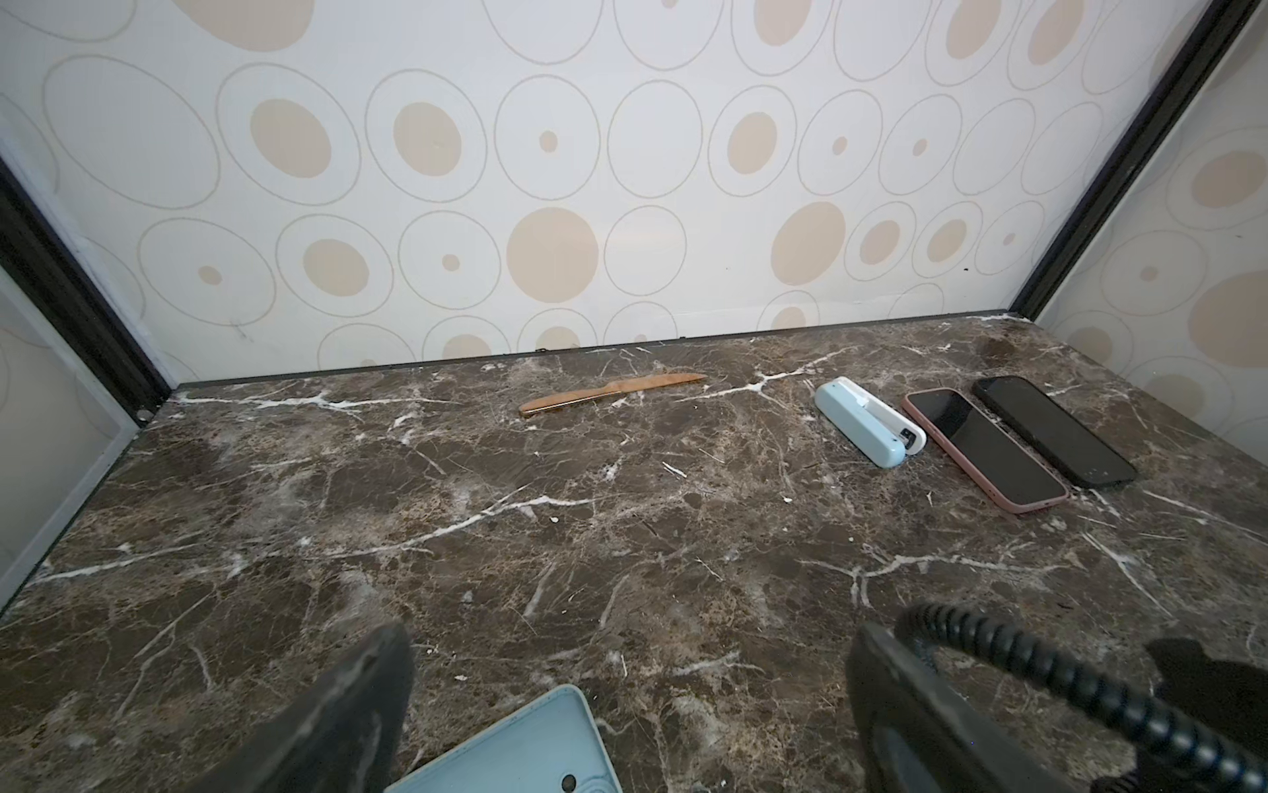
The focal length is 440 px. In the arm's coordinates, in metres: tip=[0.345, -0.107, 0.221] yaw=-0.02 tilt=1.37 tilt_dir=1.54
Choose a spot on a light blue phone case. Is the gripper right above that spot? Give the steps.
Light blue phone case: at (523, 748)
Where the gripper would land: below the picture
Error right in the picture ≈ -0.045 m
Error up in the picture ≈ 0.041 m
Picture right, in the arm's axes = (cos(yaw), sin(yaw)) = (cos(-0.02), sin(-0.02)) = (1.000, -0.020)
Picture up, in the arm's axes = (-sin(yaw), cos(yaw)) = (0.020, 1.000)
Move = error right * picture right + error up * picture up = -0.045 * (1.000, -0.020) + 0.041 * (0.020, 1.000) = (-0.044, 0.042) m
New position = tip + move = (0.345, -0.107) + (-0.044, 0.042) = (0.301, -0.065) m
Distance to move = sqrt((-0.044)^2 + 0.042^2) = 0.061 m
Lined up (within 0.02 m)? 0.061 >= 0.02, so no
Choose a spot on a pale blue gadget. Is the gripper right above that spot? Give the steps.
Pale blue gadget: at (863, 421)
Where the gripper would land: below the picture
Error right in the picture ≈ 0.249 m
Error up in the picture ≈ 0.286 m
Picture right, in the arm's axes = (cos(yaw), sin(yaw)) = (cos(-0.02), sin(-0.02)) = (1.000, -0.020)
Picture up, in the arm's axes = (-sin(yaw), cos(yaw)) = (0.020, 1.000)
Move = error right * picture right + error up * picture up = 0.249 * (1.000, -0.020) + 0.286 * (0.020, 1.000) = (0.255, 0.281) m
New position = tip + move = (0.345, -0.107) + (0.255, 0.281) = (0.600, 0.174) m
Distance to move = sqrt(0.255^2 + 0.281^2) = 0.379 m
Lined up (within 0.02 m)? 0.379 >= 0.02, so no
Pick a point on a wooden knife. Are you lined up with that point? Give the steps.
Wooden knife: at (612, 390)
Where the gripper would land: below the picture
Error right in the picture ≈ 0.000 m
Error up in the picture ≈ 0.342 m
Picture right, in the arm's axes = (cos(yaw), sin(yaw)) = (cos(-0.02), sin(-0.02)) = (1.000, -0.020)
Picture up, in the arm's axes = (-sin(yaw), cos(yaw)) = (0.020, 1.000)
Move = error right * picture right + error up * picture up = 0.000 * (1.000, -0.020) + 0.342 * (0.020, 1.000) = (0.007, 0.342) m
New position = tip + move = (0.345, -0.107) + (0.007, 0.342) = (0.352, 0.235) m
Distance to move = sqrt(0.007^2 + 0.342^2) = 0.342 m
Lined up (within 0.02 m)? 0.342 >= 0.02, so no
